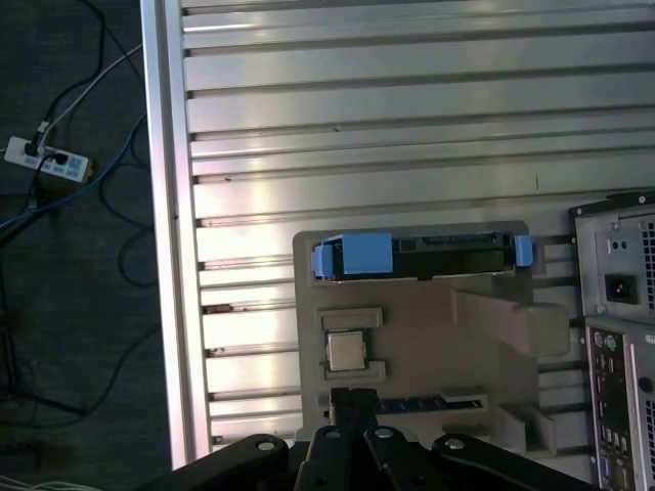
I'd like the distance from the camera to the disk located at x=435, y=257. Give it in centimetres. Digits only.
21.9
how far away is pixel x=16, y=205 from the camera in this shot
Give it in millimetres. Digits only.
1148
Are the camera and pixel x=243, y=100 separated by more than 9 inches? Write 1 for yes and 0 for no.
1
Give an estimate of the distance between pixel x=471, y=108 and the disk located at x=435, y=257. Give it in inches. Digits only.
8.8
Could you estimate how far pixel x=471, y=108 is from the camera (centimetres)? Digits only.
37.9
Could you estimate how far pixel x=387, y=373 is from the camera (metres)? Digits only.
0.364
